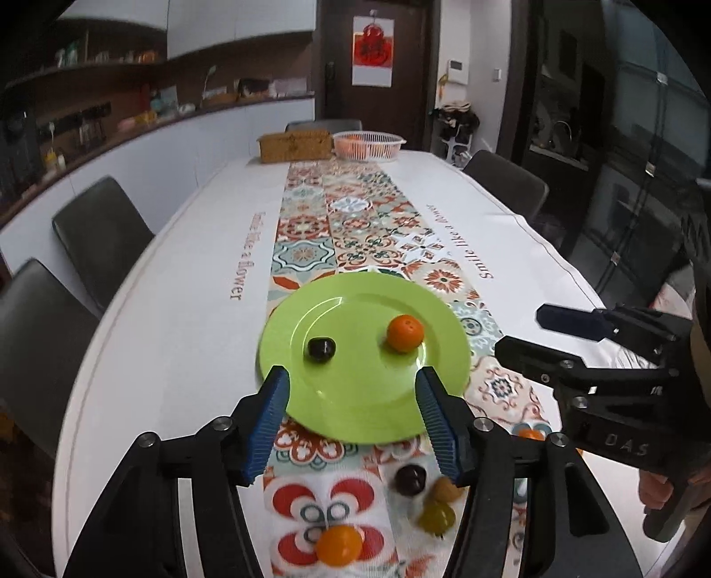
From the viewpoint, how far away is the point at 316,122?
1043 millimetres

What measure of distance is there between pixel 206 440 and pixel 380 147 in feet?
3.225

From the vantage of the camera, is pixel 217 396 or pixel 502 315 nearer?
pixel 217 396

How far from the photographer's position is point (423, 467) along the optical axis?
18.6cm

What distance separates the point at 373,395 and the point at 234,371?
0.483ft

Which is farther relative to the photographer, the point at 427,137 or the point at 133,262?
the point at 427,137

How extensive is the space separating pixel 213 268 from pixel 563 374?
448 mm

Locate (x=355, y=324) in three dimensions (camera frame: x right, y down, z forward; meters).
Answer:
(0.004, 0.026, 0.310)

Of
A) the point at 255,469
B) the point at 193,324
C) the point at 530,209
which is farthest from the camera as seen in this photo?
the point at 530,209

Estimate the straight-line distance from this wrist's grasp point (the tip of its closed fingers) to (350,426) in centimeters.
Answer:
10.7

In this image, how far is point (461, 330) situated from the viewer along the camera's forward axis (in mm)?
286

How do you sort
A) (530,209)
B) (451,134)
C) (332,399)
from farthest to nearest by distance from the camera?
(451,134), (530,209), (332,399)

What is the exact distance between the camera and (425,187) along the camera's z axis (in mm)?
676

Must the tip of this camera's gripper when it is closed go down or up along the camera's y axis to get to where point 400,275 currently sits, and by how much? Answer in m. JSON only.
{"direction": "up", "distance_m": 0.072}

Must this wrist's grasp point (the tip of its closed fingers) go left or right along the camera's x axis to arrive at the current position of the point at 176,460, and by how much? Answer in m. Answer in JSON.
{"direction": "left", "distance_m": 0.054}

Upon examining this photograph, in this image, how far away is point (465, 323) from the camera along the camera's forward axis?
322mm

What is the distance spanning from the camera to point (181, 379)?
25.1 centimetres

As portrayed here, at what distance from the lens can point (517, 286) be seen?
0.381 metres

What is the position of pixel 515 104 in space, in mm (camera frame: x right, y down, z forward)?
(1084, -1318, 1217)

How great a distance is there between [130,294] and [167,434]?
278 mm

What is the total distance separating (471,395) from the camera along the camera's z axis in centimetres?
25.0

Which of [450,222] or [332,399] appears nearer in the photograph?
[332,399]

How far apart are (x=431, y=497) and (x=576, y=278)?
492 millimetres

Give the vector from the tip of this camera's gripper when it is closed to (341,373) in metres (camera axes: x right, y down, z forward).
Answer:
(-0.011, 0.035, 0.134)

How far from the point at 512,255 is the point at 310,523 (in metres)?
0.512

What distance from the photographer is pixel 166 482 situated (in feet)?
0.176

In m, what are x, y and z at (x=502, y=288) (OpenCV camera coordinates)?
(0.232, -0.021, 0.376)
